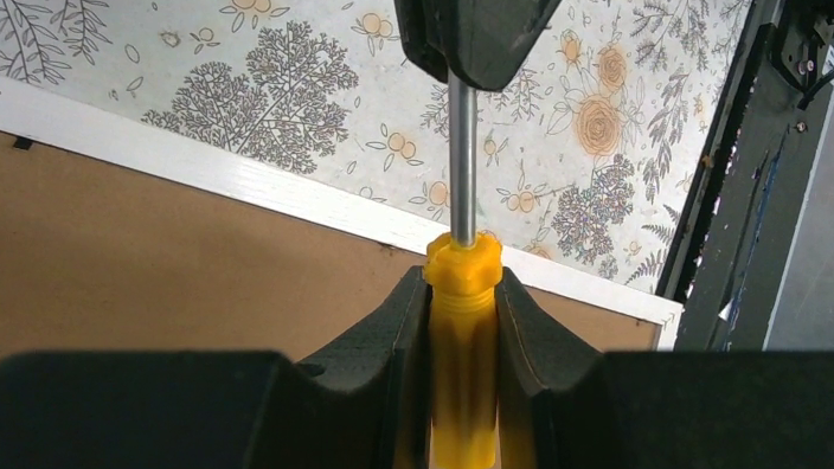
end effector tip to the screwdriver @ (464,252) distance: 4.3 centimetres
